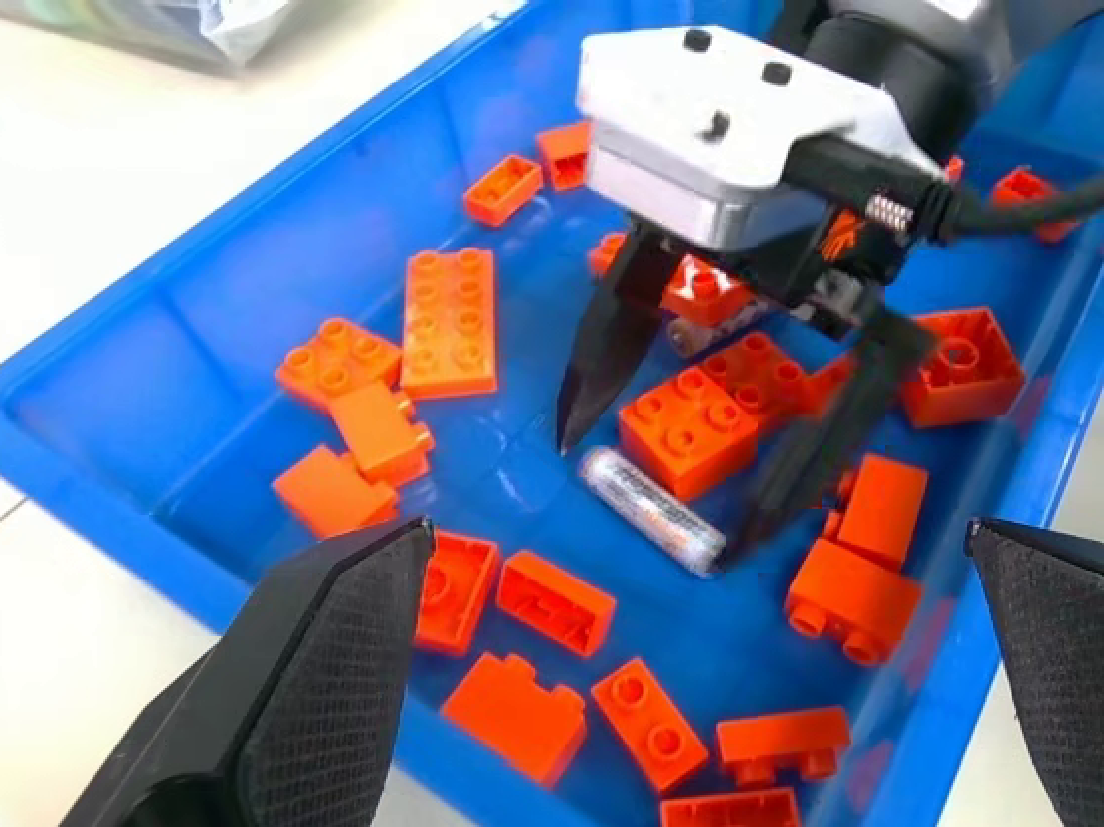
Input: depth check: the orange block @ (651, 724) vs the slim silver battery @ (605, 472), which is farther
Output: The slim silver battery.
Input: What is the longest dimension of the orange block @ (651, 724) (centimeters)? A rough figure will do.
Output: About 3 cm.
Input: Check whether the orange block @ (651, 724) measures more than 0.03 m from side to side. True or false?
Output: False.
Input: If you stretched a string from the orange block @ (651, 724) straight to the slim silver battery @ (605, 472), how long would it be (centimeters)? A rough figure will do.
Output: About 7 cm.
